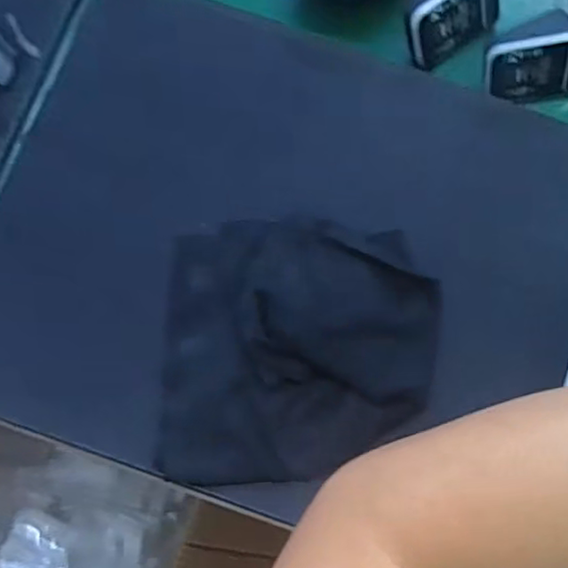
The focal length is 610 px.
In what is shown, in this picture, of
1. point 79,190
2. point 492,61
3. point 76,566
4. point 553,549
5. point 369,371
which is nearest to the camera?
point 553,549

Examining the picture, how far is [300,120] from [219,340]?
165mm

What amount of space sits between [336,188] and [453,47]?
12.5 cm

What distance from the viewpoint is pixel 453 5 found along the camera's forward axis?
1.348 ft

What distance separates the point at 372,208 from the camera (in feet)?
1.37

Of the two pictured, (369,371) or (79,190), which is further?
(79,190)

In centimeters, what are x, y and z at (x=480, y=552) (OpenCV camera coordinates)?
(7.7, 10.6, 21.6)

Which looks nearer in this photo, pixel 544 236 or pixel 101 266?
pixel 544 236

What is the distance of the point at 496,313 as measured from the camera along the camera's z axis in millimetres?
378

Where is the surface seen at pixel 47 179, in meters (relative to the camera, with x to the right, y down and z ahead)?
(-0.140, -0.060, 0.455)

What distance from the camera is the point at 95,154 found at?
1.483 feet

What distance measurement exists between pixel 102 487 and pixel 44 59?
40.4 centimetres

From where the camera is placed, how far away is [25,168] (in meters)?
0.46

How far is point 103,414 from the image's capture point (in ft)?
1.30

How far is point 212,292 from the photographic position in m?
0.40

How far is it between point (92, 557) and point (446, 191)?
51.4 cm

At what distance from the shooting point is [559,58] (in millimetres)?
388

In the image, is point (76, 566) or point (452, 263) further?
point (76, 566)

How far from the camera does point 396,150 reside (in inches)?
17.07

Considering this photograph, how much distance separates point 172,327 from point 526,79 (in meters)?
0.28

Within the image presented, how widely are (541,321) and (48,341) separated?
30.9 cm

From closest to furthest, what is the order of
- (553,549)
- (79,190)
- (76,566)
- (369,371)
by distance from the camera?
(553,549) < (369,371) < (79,190) < (76,566)

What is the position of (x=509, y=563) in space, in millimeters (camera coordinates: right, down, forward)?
(89, 111, 215)
